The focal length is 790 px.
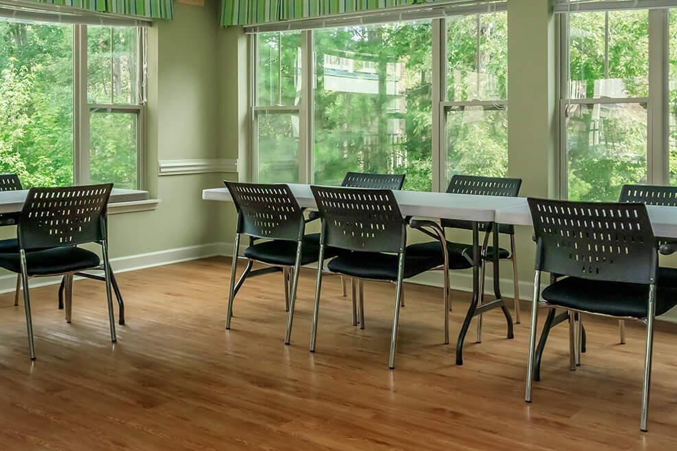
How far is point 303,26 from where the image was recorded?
677cm

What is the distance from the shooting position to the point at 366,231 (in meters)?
4.04

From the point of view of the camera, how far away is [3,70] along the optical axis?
5.61m

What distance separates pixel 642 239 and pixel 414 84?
10.9ft

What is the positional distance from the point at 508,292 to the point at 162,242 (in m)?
3.02

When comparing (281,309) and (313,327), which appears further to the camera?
(281,309)

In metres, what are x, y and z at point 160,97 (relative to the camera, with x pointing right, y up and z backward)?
(-1.56, 1.12, -6.69)

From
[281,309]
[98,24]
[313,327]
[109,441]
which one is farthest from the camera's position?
[98,24]

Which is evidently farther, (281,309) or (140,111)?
(140,111)

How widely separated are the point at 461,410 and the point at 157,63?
14.5ft

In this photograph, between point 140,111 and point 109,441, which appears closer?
point 109,441

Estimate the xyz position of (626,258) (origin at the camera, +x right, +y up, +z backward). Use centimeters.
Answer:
(114, -12, -323)

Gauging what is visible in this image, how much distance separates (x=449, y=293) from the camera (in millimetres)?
5008

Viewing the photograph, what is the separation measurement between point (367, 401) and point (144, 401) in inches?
37.9

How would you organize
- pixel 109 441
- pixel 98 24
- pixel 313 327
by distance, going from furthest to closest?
1. pixel 98 24
2. pixel 313 327
3. pixel 109 441

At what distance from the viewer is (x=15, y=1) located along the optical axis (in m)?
5.57

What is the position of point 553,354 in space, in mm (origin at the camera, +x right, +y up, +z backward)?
(1117, -660, -4307)

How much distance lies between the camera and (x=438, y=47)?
6.08 m

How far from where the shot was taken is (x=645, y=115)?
17.1 feet

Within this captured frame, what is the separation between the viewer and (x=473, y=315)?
14.2 feet

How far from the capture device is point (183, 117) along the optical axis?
696 centimetres

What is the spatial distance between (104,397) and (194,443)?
0.68 metres

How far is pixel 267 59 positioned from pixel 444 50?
179 centimetres
